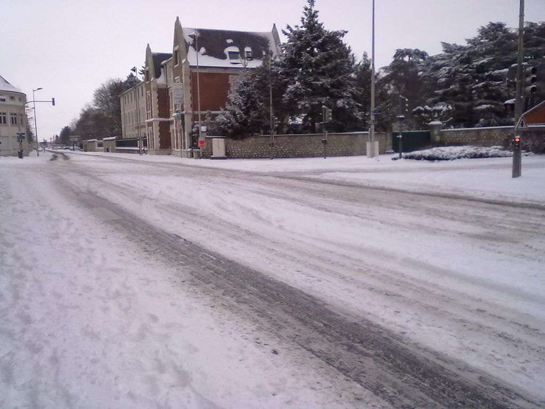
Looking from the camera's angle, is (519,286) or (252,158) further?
(252,158)

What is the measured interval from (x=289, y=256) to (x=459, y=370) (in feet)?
12.1

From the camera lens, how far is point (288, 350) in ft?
13.0

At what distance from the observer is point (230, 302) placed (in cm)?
512

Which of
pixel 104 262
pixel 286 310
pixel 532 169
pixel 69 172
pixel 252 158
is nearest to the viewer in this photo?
pixel 286 310

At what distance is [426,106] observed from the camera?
41531 mm

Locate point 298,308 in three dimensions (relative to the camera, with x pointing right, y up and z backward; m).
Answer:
(0.30, -1.16, -4.96)

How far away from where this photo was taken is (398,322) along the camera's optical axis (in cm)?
454

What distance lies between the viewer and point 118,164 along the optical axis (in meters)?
31.7

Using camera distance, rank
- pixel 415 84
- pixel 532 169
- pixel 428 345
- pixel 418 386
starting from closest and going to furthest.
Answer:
pixel 418 386 → pixel 428 345 → pixel 532 169 → pixel 415 84

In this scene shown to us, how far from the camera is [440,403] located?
126 inches

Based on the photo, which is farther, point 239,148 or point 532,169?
point 239,148

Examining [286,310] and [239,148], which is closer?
[286,310]

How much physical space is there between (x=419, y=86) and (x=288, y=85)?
2684 centimetres

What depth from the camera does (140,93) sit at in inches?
2813

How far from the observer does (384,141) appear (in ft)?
127

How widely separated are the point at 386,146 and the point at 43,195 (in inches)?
1202

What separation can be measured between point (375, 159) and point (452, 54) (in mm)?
21726

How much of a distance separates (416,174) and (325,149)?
15.0 m

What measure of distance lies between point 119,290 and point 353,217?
5856 mm

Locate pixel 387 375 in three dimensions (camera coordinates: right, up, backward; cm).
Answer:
(92, -138, -357)

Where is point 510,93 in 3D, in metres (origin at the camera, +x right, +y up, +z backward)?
(19.00, 8.83, -35.34)

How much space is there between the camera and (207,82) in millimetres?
47938
